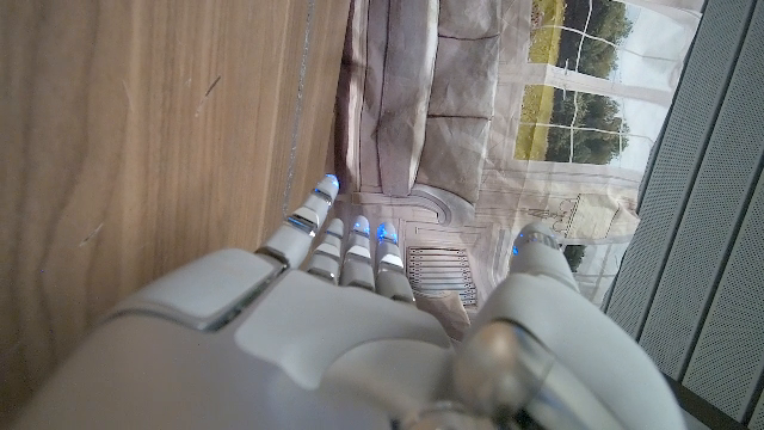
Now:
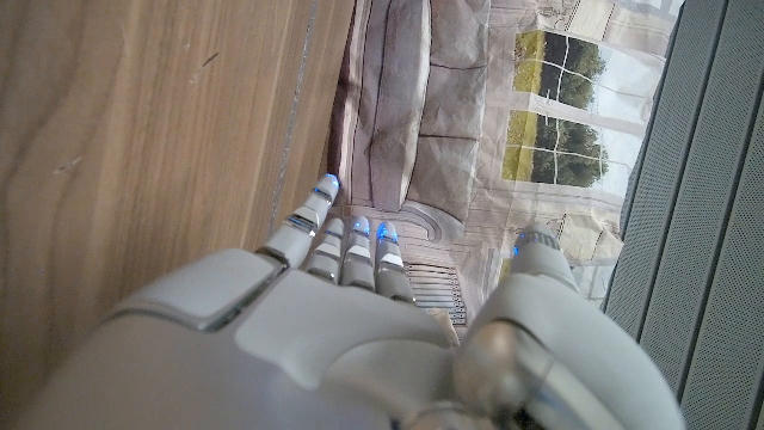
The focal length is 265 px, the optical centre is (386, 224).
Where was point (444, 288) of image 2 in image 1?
[455, 270]
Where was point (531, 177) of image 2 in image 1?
[546, 156]
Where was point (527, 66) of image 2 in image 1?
[544, 34]
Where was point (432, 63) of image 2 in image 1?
[441, 35]
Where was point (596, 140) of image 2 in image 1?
[617, 112]
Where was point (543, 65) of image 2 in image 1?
[562, 31]
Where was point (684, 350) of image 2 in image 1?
[695, 319]
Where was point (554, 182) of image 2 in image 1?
[569, 160]
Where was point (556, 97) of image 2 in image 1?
[576, 67]
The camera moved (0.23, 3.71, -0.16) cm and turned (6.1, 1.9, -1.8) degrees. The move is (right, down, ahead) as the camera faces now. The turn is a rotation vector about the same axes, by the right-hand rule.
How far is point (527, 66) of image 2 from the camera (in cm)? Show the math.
Match in image 1: (544, 34)
Lens distortion: small, but non-square pixels can throw off triangulation
Estimated depth ≈ 62.8 cm
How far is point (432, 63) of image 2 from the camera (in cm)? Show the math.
Match in image 1: (441, 35)
Lens distortion: small, but non-square pixels can throw off triangulation
Estimated depth ≈ 68.5 cm
